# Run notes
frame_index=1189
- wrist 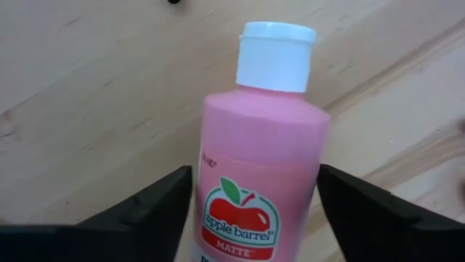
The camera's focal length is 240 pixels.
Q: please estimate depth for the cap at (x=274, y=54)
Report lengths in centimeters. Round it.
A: 8 cm
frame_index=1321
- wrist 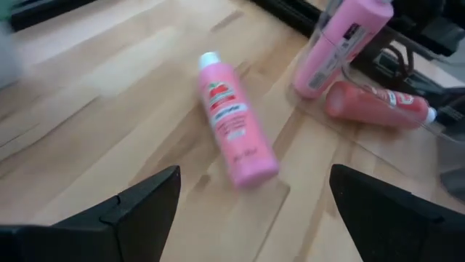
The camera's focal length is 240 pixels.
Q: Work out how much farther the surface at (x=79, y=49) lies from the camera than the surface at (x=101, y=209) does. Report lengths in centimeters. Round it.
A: 21 cm
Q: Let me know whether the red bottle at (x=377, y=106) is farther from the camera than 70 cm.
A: No
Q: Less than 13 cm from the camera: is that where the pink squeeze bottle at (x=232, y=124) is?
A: No
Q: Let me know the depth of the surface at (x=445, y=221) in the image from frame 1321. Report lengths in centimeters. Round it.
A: 6 cm
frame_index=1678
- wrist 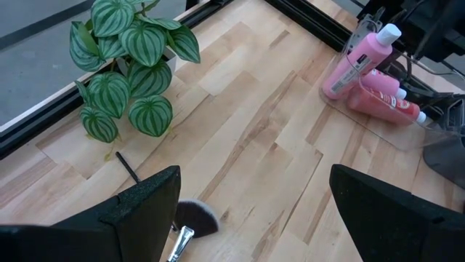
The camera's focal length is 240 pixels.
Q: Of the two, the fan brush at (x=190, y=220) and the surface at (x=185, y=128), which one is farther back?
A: The surface at (x=185, y=128)
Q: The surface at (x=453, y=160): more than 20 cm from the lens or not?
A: Yes
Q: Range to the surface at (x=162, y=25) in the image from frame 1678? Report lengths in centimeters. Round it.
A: 28 cm
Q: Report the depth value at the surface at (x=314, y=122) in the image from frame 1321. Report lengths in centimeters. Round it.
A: 32 cm
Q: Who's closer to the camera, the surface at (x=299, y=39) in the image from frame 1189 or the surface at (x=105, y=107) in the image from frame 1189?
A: The surface at (x=299, y=39) in the image from frame 1189
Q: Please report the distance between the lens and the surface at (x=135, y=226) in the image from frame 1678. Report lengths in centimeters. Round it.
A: 7 cm
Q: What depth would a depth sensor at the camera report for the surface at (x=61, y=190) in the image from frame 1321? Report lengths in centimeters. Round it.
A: 20 cm
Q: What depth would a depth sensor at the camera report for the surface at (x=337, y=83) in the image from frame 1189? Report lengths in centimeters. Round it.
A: 13 cm
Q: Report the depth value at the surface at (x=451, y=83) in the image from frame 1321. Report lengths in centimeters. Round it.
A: 45 cm
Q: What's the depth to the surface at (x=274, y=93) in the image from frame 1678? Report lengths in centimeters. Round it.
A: 46 cm
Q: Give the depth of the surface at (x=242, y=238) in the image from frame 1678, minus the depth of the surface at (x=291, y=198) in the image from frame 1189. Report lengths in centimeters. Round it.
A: 25 cm
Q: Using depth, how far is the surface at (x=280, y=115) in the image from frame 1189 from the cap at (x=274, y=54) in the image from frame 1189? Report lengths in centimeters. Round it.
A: 2 cm
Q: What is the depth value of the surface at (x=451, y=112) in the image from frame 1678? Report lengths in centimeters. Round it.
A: 47 cm
